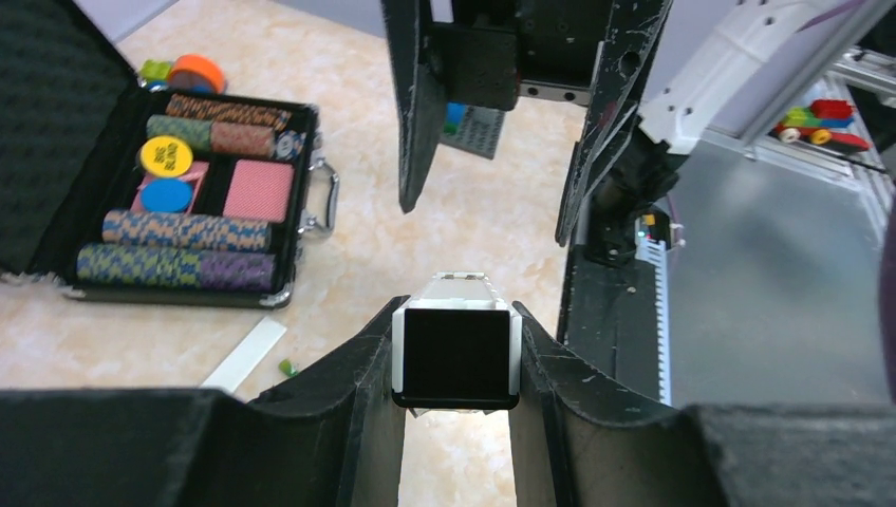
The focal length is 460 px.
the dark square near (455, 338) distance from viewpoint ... 0.102 m
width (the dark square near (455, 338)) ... 0.023 m
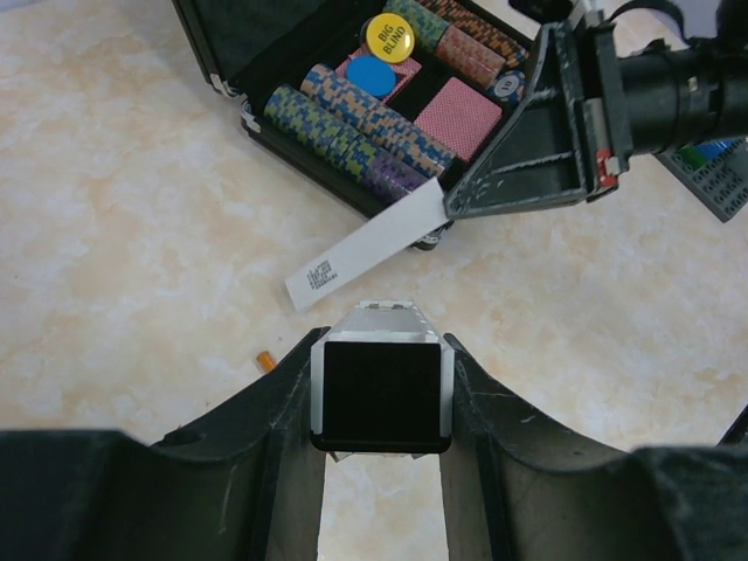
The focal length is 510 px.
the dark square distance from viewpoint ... 0.102 m
